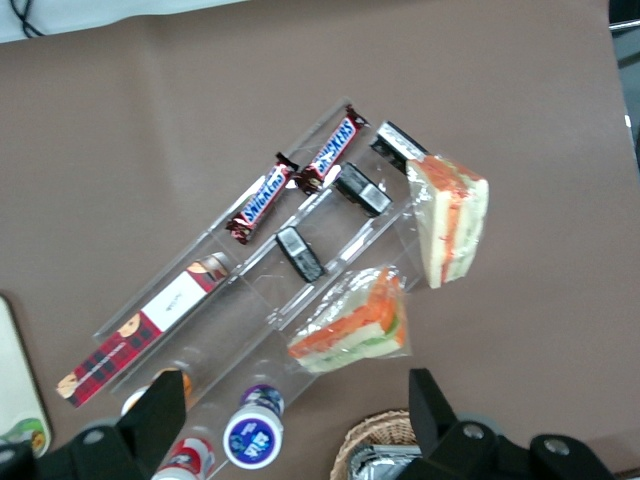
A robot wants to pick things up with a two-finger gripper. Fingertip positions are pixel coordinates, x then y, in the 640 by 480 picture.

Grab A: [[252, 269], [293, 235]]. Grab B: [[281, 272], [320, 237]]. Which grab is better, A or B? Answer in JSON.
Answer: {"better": "B", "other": "finger_hits_object"}

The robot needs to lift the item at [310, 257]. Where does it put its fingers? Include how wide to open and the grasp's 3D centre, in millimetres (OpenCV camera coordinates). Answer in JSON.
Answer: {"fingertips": [[283, 265], [317, 242]], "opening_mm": 52, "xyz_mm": [-30, 17, 484]}

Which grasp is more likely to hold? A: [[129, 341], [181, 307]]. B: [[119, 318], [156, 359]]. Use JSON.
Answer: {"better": "B", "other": "too_narrow"}

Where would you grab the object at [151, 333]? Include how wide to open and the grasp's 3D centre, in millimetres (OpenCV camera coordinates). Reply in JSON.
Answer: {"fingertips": [[132, 311], [165, 348]], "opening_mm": 66, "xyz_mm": [-232, 119, 507]}

